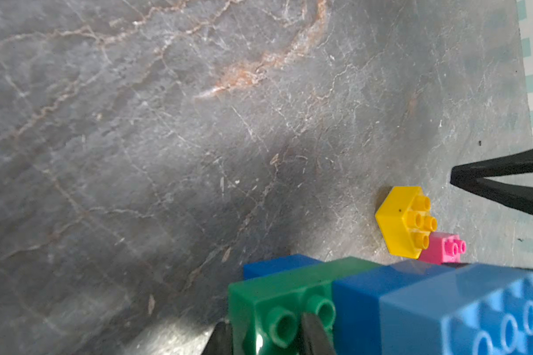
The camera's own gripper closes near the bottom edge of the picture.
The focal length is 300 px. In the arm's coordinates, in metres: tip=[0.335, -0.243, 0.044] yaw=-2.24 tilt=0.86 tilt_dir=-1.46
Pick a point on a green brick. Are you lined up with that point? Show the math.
Green brick: at (274, 327)
Where the gripper would land if lowered vertically: (261, 339)
Error right in the image ≈ -0.003 m
Error up in the image ≈ 0.007 m
Image right, in the arm's axes = (cos(yaw), sin(yaw)) = (cos(-2.24), sin(-2.24)) = (-0.620, -0.784)
Image up, in the arm's axes = (-sin(yaw), cos(yaw)) = (0.784, -0.620)
Move = error right * image right + error up * image up = -0.003 * (-0.620, -0.784) + 0.007 * (0.784, -0.620) = (0.007, -0.002) m
New position = tip + move = (0.335, -0.243) + (0.007, -0.002) = (0.342, -0.245) m
Length of the move = sqrt(0.007^2 + (-0.002)^2) = 0.007 m
Lined up (within 0.02 m)? 0.007 < 0.02, so yes
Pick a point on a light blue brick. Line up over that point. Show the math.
Light blue brick: at (466, 350)
Where the gripper would land if lowered vertically: (261, 339)
Error right in the image ≈ 0.026 m
Error up in the image ≈ 0.005 m (measured in the arm's xy plane; from this camera angle, the point appears below the landing spot)
Image right, in the arm's axes = (cos(yaw), sin(yaw)) = (cos(-2.24), sin(-2.24)) = (-0.620, -0.784)
Image up, in the arm's axes = (-sin(yaw), cos(yaw)) = (0.784, -0.620)
Move = error right * image right + error up * image up = 0.026 * (-0.620, -0.784) + 0.005 * (0.784, -0.620) = (-0.012, -0.023) m
New position = tip + move = (0.335, -0.243) + (-0.012, -0.023) = (0.323, -0.266) m
Length of the move = sqrt((-0.012)^2 + (-0.023)^2) = 0.026 m
Lined up before moving (within 0.02 m)? 0.026 >= 0.02, so no
